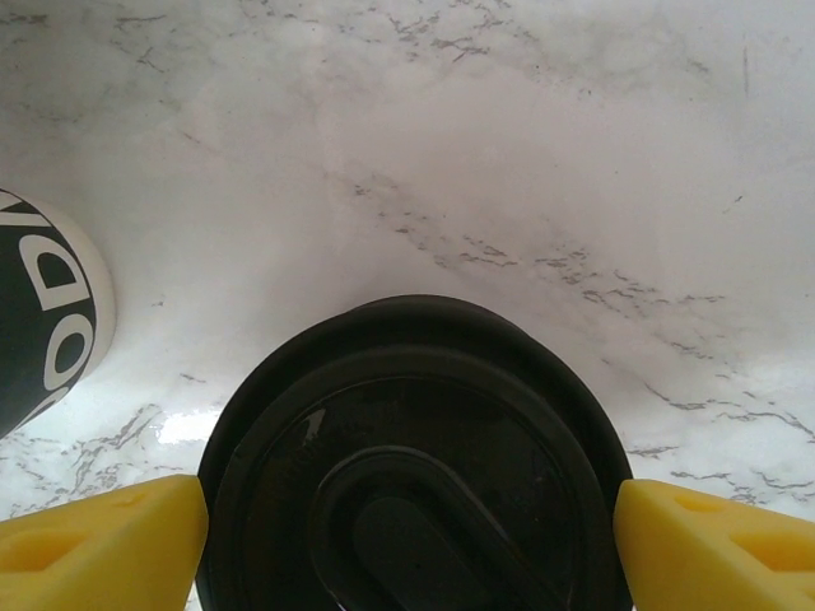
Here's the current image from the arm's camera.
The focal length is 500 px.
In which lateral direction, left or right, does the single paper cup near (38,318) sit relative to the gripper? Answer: Left, I think.
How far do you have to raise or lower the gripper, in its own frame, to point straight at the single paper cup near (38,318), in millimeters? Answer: The TCP, moving up or down in gripper coordinates to center on the single paper cup near (38,318), needs to go 21 millimeters up.
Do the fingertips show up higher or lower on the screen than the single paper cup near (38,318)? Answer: The fingertips are lower in the image.
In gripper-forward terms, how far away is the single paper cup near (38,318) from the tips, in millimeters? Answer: 32 millimeters more.
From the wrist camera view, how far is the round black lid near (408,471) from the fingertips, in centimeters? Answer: About 1.0 centimeters from the round black lid near (408,471).
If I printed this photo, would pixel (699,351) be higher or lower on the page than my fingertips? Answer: Pixel (699,351) is higher in the photo.
